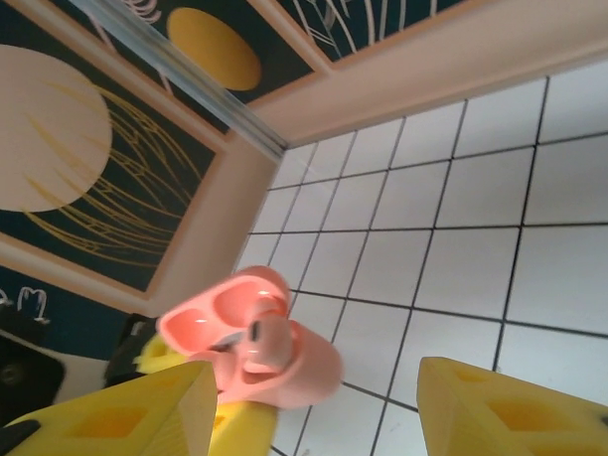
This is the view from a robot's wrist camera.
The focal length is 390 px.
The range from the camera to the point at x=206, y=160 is 80 centimeters.
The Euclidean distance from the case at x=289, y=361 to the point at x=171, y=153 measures 70 centimeters.
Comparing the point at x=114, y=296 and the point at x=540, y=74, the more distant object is the point at x=114, y=296.
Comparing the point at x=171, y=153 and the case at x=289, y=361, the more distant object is the point at x=171, y=153.
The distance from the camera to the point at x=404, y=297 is 45 centimeters.
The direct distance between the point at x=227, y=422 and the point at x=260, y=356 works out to 3 centimeters.
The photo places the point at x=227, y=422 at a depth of 13 centimeters.
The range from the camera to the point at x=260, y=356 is 11 centimeters.
